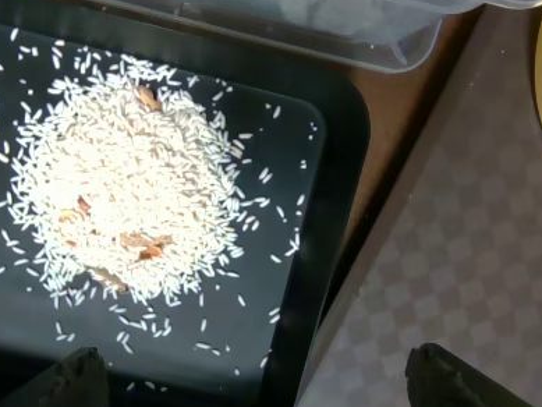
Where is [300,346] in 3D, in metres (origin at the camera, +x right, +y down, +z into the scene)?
(0.014, 0.072, 0.228)

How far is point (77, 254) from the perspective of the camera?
0.721 feet

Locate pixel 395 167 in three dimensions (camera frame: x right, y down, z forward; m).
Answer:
(0.062, -0.018, 0.230)

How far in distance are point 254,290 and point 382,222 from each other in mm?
74

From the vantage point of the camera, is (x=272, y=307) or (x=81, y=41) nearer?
(x=81, y=41)

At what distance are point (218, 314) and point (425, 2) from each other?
0.17 meters

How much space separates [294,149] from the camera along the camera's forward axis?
0.22 meters

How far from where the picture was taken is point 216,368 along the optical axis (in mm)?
236

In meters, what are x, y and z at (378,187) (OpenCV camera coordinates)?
(0.054, -0.008, 0.230)

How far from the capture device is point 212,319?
0.23 metres

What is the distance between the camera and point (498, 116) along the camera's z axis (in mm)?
230

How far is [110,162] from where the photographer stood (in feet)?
0.70

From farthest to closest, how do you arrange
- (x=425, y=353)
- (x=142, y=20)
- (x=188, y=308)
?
(x=188, y=308), (x=142, y=20), (x=425, y=353)

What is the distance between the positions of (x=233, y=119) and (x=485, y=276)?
155mm

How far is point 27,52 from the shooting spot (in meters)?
0.21

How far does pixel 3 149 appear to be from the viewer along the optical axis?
211mm

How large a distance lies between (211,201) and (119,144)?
0.05 meters

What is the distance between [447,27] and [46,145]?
7.91 inches

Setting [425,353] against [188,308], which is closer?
[425,353]

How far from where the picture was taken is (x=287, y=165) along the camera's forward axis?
0.736 ft

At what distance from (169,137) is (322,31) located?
86 millimetres

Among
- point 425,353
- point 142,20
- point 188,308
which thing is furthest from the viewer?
point 188,308
